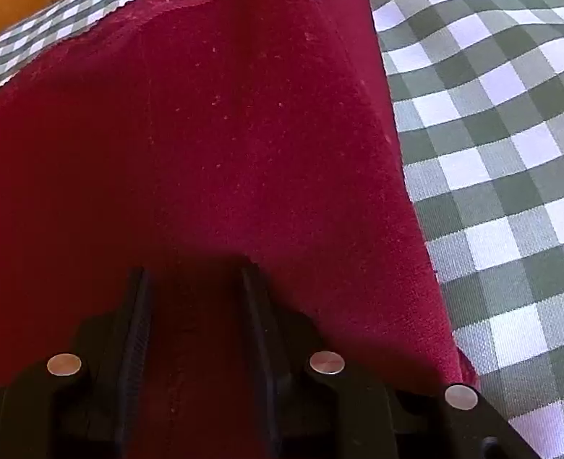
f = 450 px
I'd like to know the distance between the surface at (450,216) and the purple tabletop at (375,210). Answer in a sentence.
The camera can't see the purple tabletop from here.
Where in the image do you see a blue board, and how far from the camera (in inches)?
This photo doesn't show any blue board.
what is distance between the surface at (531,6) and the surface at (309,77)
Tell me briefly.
Roughly 4.8 inches.
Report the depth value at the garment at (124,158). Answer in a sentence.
It's roughly 5.6 inches from the lens.
